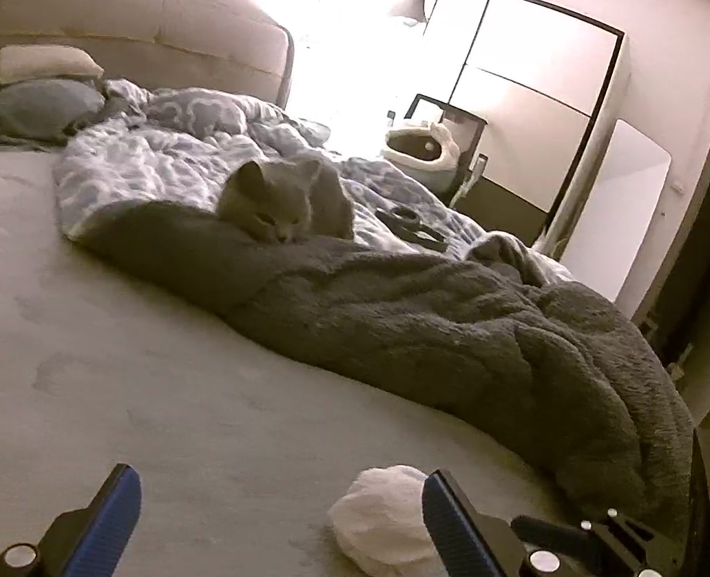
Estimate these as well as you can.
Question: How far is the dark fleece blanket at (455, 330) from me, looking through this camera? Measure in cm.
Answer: 41.5 cm

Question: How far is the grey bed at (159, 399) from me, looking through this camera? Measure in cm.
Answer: 28.9 cm

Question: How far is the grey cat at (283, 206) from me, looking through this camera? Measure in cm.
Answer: 45.1 cm

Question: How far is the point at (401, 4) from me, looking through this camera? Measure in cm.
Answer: 234.1 cm

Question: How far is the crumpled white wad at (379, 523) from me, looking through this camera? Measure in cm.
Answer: 22.0 cm

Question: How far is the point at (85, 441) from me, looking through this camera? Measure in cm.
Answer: 22.6 cm

